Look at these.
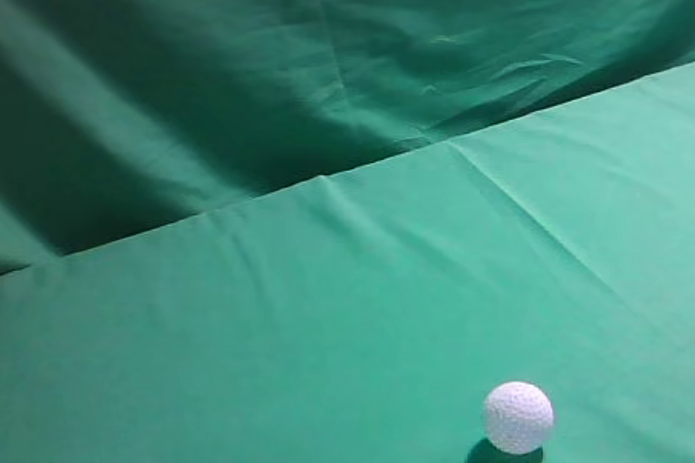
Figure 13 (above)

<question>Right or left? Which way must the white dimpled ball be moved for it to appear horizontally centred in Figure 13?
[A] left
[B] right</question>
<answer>[A]</answer>
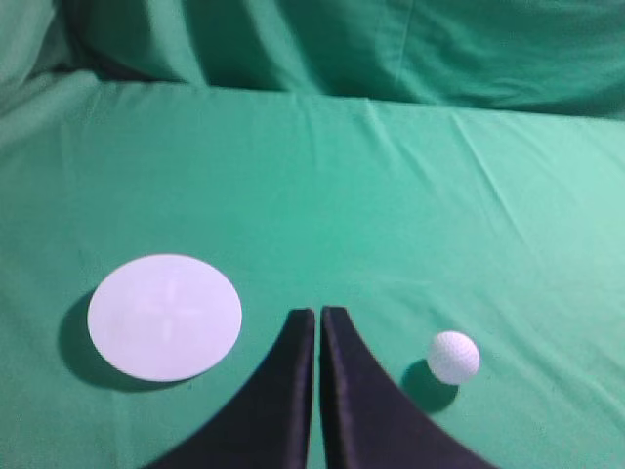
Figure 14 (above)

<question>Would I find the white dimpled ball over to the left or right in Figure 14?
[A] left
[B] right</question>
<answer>[B]</answer>
